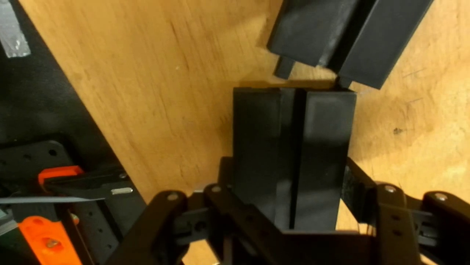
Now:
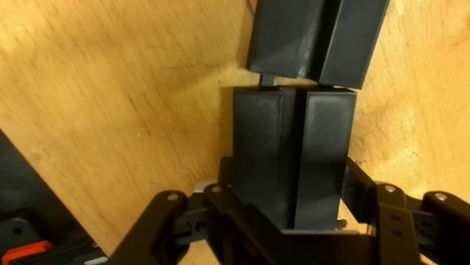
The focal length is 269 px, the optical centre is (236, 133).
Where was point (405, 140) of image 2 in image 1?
[456, 113]
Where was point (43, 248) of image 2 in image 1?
[74, 172]
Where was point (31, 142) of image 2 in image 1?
[73, 60]
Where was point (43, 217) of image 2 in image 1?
[76, 144]
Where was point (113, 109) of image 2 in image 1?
[154, 37]
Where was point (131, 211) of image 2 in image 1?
[161, 144]
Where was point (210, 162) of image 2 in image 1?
hidden
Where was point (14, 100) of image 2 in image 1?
[60, 14]
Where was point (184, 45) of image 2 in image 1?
out of view
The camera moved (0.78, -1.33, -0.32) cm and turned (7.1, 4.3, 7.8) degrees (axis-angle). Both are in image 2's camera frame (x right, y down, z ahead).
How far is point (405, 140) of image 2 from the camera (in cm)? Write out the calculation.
Match in image 1: (456, 113)
Lens distortion: small
With the camera's turn undone = (456, 113) rotated by (-7.1, -4.3, -7.8) degrees = (421, 120)
Shift in y = 120 - 140 = -20 px
Pixels from centre = 120 - 133 = -13 px
Depth = (focal length × move down - pixels from centre × move ahead) / shift = (269 × (-1.33) - (-13) × (-0.32)) / (-20) = (-357.77 - 4.16) / (-20) = -361.93 / (-20) = 18.1 cm
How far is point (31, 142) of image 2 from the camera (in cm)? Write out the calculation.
Match in image 1: (73, 60)
Lens distortion: small
With the camera's turn undone = (73, 60) rotated by (-7.1, -4.3, -7.8) degrees = (41, 117)
Shift in y = 117 - 142 = -25 px
Pixels from centre = 117 - 133 = -16 px
Depth = (focal length × move down - pixels from centre × move ahead) / shift = (269 × (-1.33) - (-16) × (-0.32)) / (-25) = (-357.77 - 5.12) / (-25) = -362.89 / (-25) = 14.5 cm
